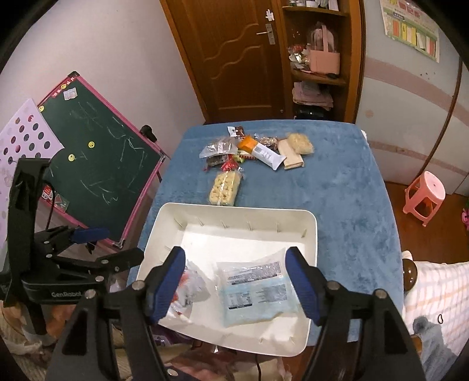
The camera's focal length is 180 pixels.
1. What's the 3D distance the pale blue packet @ x=255, y=293 to the shelf @ x=320, y=79 (centimetres)? Return JSON.
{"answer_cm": 100.7}
2. is the blue-covered table @ x=346, y=187 closer than 90 cm to the camera
Return JSON.
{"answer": true}
3. What's the depth to the spot at pixel x=174, y=158 (centimetres)? Return JSON.
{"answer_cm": 58.8}
4. Taking depth into account, what's the distance between the red-and-white snack bag @ x=191, y=281 and the blue-covered table @ x=346, y=187 (centimetres)? Return JSON.
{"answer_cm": 41.8}
5. Say the depth of the pale blue packet @ x=255, y=293. Give it in centimetres. Return JSON.
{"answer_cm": 29.1}
